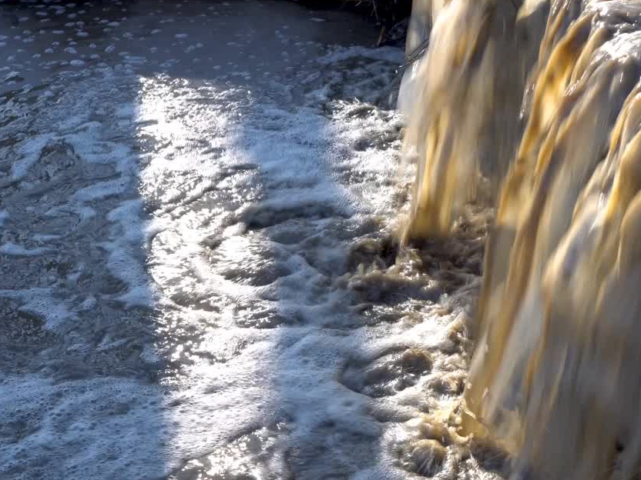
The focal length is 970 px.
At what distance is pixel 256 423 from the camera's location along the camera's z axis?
122 inches

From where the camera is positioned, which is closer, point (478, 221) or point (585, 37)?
point (585, 37)

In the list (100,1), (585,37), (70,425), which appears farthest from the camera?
(100,1)

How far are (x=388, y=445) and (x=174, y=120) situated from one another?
2798 millimetres

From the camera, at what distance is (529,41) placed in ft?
11.0

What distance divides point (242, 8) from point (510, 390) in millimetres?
4617

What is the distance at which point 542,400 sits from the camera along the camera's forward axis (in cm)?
242

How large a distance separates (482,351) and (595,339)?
0.83 m

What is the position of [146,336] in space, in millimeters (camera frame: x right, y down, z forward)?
(-628, 350, 3566)

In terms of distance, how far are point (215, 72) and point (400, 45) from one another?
46.9 inches

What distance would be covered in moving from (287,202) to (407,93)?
1.01 m

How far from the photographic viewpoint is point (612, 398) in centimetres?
209

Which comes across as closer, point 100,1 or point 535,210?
point 535,210

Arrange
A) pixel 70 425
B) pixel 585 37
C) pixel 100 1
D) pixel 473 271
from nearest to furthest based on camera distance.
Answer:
pixel 585 37 → pixel 70 425 → pixel 473 271 → pixel 100 1

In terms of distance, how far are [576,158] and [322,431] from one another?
120cm

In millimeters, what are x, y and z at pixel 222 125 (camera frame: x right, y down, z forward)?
(-519, -611, 5183)

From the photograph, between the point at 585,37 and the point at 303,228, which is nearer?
the point at 585,37

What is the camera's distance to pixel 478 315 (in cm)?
324

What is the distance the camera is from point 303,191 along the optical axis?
4533mm

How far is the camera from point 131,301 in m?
3.78

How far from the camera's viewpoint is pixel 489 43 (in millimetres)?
3580

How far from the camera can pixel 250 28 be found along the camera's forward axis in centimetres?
641

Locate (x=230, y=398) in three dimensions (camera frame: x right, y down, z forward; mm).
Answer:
(-294, 521, 3223)
